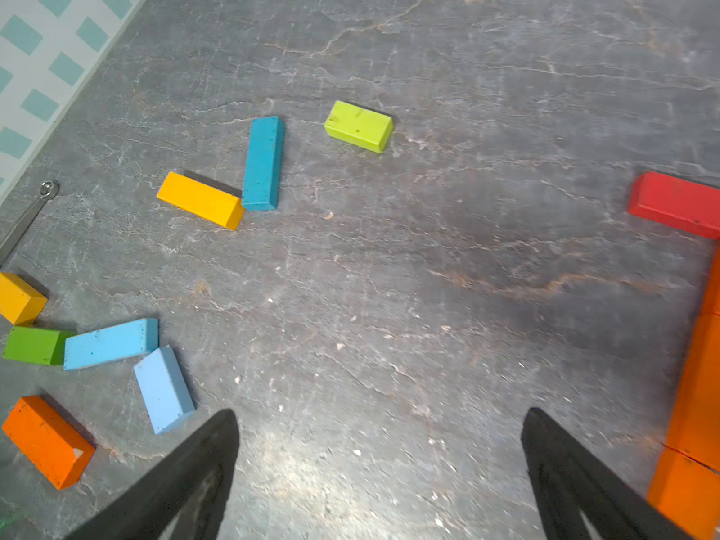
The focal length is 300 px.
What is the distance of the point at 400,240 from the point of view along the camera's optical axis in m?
0.266

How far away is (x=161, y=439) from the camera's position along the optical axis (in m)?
0.280

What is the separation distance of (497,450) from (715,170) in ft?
0.874

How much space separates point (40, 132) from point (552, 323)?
2.259 feet

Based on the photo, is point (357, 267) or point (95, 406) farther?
point (95, 406)

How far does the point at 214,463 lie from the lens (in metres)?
0.089

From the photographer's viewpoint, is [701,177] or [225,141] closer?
[701,177]

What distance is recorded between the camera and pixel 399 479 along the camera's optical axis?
0.227 metres

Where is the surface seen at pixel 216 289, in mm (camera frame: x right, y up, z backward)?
(-135, -17, -299)

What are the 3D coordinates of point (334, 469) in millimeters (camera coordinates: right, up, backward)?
(-19, -143, -240)

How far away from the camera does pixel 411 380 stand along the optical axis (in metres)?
0.239

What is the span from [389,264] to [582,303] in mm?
154

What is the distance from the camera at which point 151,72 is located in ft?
1.272

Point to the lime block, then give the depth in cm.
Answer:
(359, 126), 28.3 cm

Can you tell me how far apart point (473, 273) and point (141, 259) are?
330mm

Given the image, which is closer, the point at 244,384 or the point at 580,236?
the point at 580,236

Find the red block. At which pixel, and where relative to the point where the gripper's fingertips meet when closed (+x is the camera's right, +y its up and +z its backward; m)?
(682, 205), offset (0.232, 0.093, -0.109)

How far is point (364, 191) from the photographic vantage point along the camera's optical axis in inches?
11.19

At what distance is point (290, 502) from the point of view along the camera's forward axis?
24.2 centimetres
